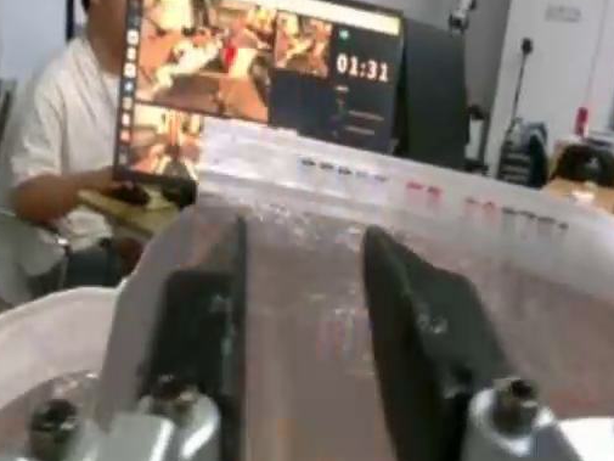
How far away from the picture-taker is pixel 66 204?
5.313ft

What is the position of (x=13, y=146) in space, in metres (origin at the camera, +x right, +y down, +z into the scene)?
(-0.874, -0.189, 1.699)

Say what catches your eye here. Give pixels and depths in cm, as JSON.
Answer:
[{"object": "tray", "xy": [527, 309], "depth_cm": 26.8}]

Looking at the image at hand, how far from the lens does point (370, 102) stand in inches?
55.29

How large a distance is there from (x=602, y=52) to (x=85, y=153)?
183.68 inches

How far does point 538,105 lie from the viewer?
5372 mm

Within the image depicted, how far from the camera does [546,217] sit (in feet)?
0.922

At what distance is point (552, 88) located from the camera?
17.457 ft

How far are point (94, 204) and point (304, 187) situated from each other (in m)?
1.335

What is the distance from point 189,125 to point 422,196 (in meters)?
1.052

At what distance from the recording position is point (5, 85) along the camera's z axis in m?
1.826

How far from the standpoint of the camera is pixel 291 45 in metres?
1.358

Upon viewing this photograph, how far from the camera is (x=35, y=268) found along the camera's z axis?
1.730 metres

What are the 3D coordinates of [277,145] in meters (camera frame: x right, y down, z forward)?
(-0.016, -0.033, 0.312)
